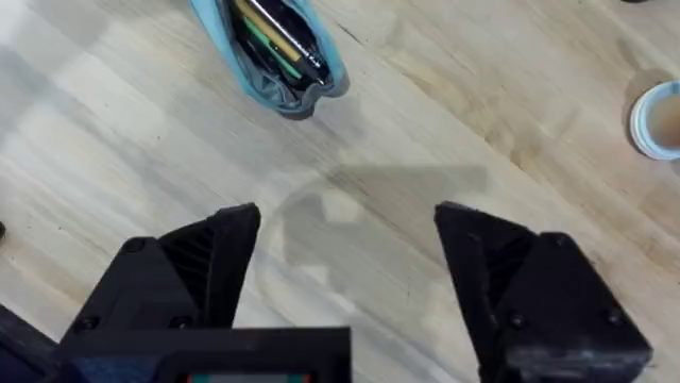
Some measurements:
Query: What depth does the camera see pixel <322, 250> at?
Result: 16.4 inches
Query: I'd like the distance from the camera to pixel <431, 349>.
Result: 16.8 inches
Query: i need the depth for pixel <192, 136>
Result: 16.0 inches
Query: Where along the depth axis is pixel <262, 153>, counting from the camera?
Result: 16.1 inches
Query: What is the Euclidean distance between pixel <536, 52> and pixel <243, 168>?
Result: 13.1 inches
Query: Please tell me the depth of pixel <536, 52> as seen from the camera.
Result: 16.2 inches
